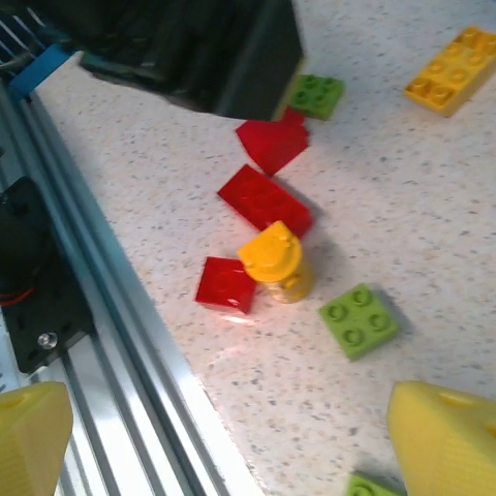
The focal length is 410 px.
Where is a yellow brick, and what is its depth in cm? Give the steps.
Position in the image: (463, 66)
Endpoints: (442, 51), (479, 88)
Span in the image = √((479 - 442)² + (88 - 51)²) = 52 px
Actual span ≈ 3.4 cm
Distance = focal length · actual span / span in the image = 410 · 3.4 / 52 = 26.8 cm
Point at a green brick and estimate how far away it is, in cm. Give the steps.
Position in the image: (360, 322)
Endpoints: (342, 295), (375, 346)
Span in the image = √((375 - 342)² + (346 - 295)²) = 61 px
Actual span ≈ 3.3 cm
Distance = focal length · actual span / span in the image = 410 · 3.3 / 61 = 22.2 cm
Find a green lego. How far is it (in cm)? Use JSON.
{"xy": [316, 95], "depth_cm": 30.5}
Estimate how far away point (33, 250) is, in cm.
33.7
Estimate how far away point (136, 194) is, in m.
0.35
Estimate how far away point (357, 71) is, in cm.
31.4
